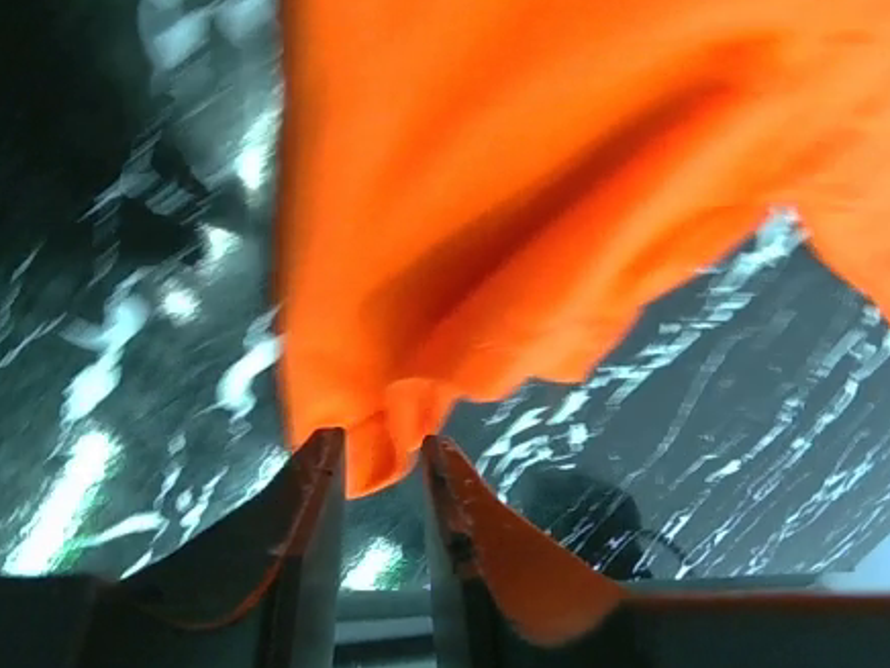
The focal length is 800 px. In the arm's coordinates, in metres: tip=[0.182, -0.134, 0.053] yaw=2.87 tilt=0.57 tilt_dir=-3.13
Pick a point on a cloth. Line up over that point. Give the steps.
Cloth: at (574, 62)
Going straight down, the gripper lands at: (294, 337)
Offset right in the image ≈ 0.062 m
Offset up in the image ≈ 0.052 m
Image right, in the arm's axes = (cos(yaw), sin(yaw)) = (cos(2.87), sin(2.87)) = (-0.963, 0.268)
Image up, in the arm's axes = (-sin(yaw), cos(yaw)) = (-0.268, -0.963)
Move = offset right × image right + offset up × image up = 0.062 × (-0.963, 0.268) + 0.052 × (-0.268, -0.963) = (-0.074, -0.033) m
New position = tip + move = (0.182, -0.134) + (-0.074, -0.033) = (0.108, -0.167) m
Distance to move = √((-0.074)² + (-0.033)²) = 0.081 m
Lined up already (within 0.02 m)? 0.081 ≥ 0.02, so no
